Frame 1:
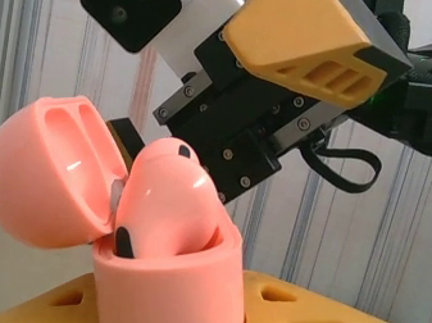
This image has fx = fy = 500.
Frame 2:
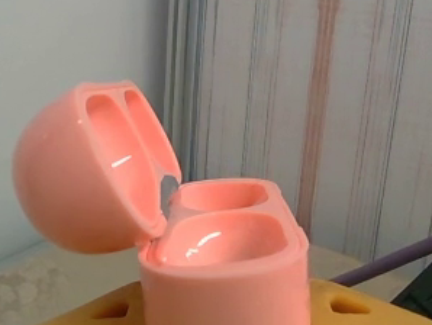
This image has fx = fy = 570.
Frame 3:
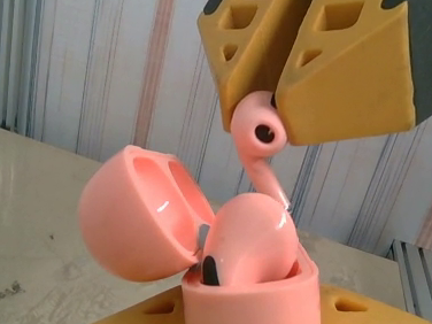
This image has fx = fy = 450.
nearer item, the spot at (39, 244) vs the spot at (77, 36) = the spot at (39, 244)
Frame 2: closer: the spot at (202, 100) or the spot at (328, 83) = the spot at (328, 83)
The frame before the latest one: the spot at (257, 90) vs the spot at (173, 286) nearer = the spot at (173, 286)
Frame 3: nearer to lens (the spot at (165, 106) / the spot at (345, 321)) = the spot at (345, 321)
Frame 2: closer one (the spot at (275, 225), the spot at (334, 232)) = the spot at (275, 225)
